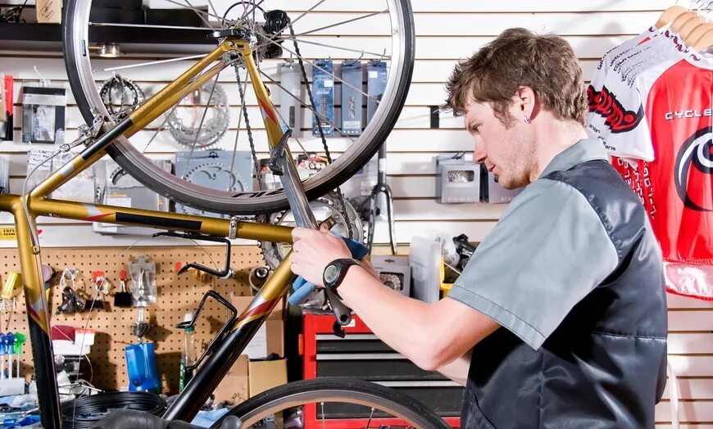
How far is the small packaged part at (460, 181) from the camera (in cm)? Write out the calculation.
Opposite edges: (457, 153), (457, 203)
Actual span ≈ 21.1 cm
Span in pixels = 203 - 153 = 50 px
Focal length ≈ 640 px
Depth = focal length · actual span / span in pixels = 640 · 21.1 / 50 = 270.1 cm
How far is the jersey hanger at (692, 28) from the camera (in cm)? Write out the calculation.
Opposite edges: (694, 13), (694, 44)
Actual span ≈ 11.8 cm
Span in pixels = 44 - 13 = 31 px
Depth = focal length · actual span / span in pixels = 640 · 11.8 / 31 = 243.6 cm
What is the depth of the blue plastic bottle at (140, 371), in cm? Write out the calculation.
Opposite edges: (140, 342), (146, 391)
Actual span ≈ 19.6 cm
Span in pixels = √((146 - 140)² + (391 - 342)²) = 49 px
Depth = focal length · actual span / span in pixels = 640 · 19.6 / 49 = 256.0 cm
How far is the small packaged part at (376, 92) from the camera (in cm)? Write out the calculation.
Opposite edges: (369, 62), (369, 123)
Actual span ≈ 25.3 cm
Span in pixels = 123 - 62 = 61 px
Depth = focal length · actual span / span in pixels = 640 · 25.3 / 61 = 265.4 cm
